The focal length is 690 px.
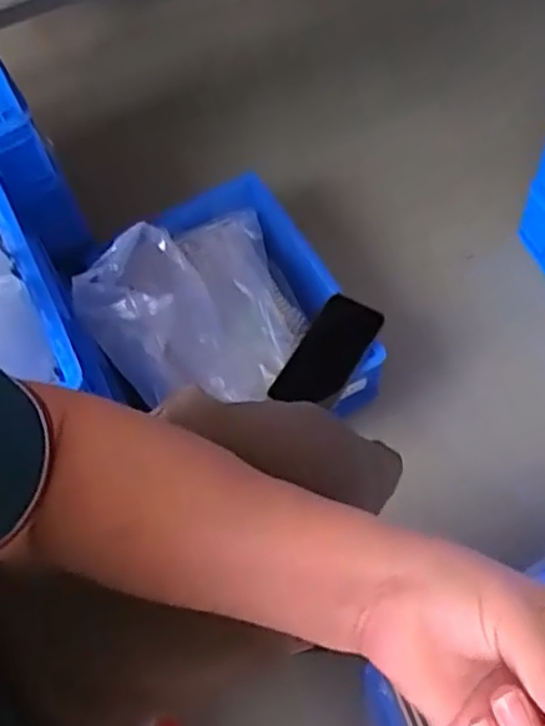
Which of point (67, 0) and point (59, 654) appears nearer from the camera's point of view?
point (59, 654)

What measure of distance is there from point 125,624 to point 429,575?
0.630 feet

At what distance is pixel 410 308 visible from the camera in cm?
101.0

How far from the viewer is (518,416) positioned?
39.02 inches

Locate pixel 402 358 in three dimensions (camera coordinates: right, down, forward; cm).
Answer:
(19.3, -0.7, 100.7)

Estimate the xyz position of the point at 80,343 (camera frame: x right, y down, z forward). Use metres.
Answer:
(-0.202, -0.021, 0.750)

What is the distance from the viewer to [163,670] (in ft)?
1.360

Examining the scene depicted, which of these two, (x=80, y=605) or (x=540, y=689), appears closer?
(x=540, y=689)

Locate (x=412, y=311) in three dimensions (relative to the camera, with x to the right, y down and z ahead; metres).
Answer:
(0.209, -0.077, 1.010)

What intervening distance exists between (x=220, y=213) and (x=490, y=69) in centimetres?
75.5

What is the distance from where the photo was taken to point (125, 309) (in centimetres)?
71.1

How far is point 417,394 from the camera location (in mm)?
1006

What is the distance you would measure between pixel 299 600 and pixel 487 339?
752 mm

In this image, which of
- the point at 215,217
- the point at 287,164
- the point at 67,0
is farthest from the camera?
the point at 287,164

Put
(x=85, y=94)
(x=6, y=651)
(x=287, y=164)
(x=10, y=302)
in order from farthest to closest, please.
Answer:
(x=287, y=164)
(x=85, y=94)
(x=10, y=302)
(x=6, y=651)

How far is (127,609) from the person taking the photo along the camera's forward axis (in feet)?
1.317

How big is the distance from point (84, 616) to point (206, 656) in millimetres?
75

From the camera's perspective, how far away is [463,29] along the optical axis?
1298mm

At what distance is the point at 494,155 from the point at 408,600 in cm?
134.7

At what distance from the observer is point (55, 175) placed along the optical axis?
0.827 m

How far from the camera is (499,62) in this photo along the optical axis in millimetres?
1338

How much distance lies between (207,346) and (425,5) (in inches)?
34.73

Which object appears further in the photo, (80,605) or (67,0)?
(67,0)
